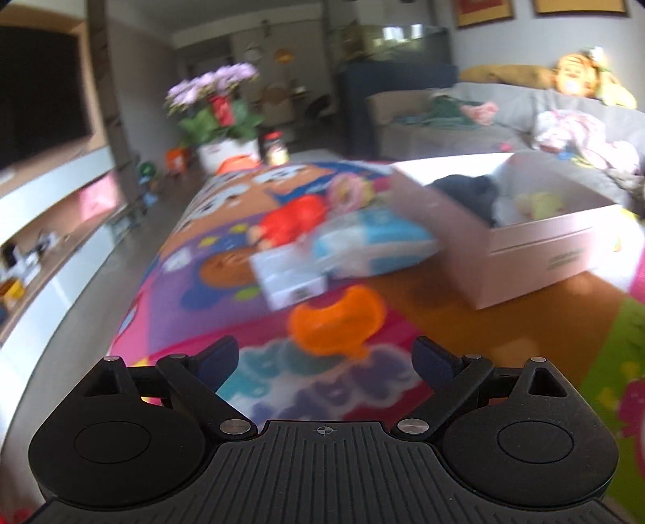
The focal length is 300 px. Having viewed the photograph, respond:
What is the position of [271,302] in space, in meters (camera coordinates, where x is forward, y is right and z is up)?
(0.239, -0.041, -0.029)

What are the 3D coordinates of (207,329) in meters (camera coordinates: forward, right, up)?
(0.225, -0.092, -0.051)

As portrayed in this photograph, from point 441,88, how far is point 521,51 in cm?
74.9

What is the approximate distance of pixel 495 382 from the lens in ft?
0.260

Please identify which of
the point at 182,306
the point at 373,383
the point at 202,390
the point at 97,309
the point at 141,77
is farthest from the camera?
the point at 141,77

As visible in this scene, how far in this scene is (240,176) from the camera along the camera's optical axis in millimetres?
568

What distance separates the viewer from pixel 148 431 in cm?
5.2

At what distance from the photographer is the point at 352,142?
2.178 m

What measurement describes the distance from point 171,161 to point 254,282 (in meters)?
4.109

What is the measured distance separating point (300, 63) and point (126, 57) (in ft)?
8.960

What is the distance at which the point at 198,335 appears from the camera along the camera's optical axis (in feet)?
0.723

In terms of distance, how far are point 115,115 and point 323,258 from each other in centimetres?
286.6

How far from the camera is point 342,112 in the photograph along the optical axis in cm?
225.0

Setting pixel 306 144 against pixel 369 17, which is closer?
pixel 369 17

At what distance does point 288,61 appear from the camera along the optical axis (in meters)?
3.995

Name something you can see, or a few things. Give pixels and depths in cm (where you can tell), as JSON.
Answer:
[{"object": "colourful mat", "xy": [194, 290], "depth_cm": 27.4}, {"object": "red toy", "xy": [294, 222], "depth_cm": 31.0}, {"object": "pink ring", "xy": [347, 192]}, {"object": "jar", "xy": [276, 147], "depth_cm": 122.7}, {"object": "orange toy", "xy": [335, 323], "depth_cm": 19.2}, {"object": "clear small box", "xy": [290, 278]}]

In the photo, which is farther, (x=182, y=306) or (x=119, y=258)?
(x=119, y=258)

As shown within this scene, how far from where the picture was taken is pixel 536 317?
0.187 metres
